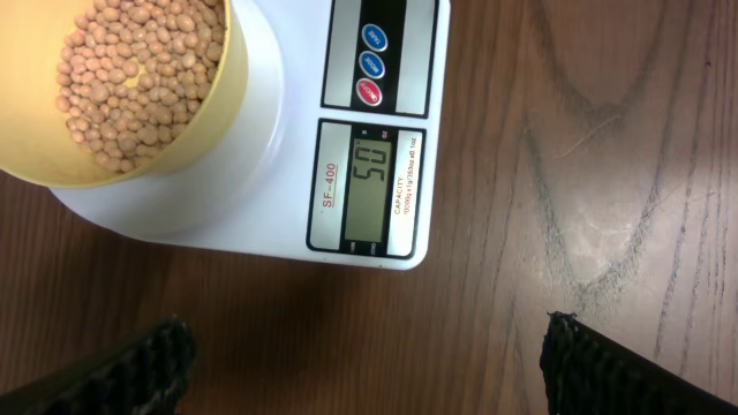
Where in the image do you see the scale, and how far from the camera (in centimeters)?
(277, 104), 18.9 centimeters

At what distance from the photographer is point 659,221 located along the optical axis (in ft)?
0.64

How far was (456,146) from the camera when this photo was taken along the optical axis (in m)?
0.21

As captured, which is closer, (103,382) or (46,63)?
(103,382)

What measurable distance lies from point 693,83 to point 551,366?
0.19 metres

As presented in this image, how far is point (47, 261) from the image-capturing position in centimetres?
23.1

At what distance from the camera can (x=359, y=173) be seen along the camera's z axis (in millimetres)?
196

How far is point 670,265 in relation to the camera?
7.62 inches

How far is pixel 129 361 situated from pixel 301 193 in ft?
0.42

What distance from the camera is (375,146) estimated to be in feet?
0.65

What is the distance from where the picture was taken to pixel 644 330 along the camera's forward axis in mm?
193

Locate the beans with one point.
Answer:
[132, 75]

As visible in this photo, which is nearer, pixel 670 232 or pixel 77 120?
pixel 77 120

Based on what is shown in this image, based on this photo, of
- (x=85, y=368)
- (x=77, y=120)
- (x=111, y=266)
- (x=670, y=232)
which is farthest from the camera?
(x=111, y=266)

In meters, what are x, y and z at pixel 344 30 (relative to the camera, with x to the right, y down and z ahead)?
(-0.015, -0.096, 0.201)

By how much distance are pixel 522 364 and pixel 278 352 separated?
134mm

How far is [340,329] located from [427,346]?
0.05 m

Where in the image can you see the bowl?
(225,110)

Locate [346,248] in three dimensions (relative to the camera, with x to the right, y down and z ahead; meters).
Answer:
(-0.013, 0.021, 0.193)

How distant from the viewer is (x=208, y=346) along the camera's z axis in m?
0.22
